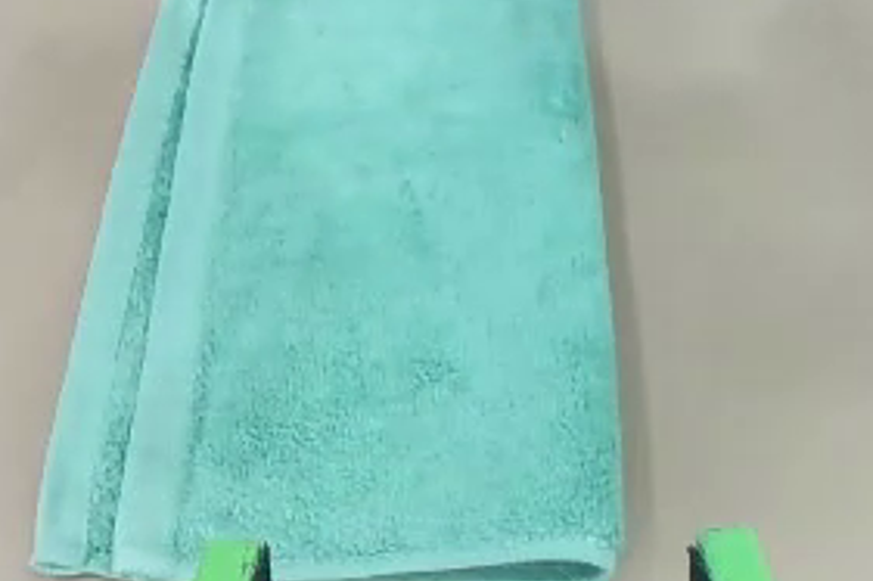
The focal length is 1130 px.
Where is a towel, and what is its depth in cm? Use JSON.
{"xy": [343, 346], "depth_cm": 37.0}
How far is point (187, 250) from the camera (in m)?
0.393
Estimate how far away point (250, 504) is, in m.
0.336
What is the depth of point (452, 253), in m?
0.391
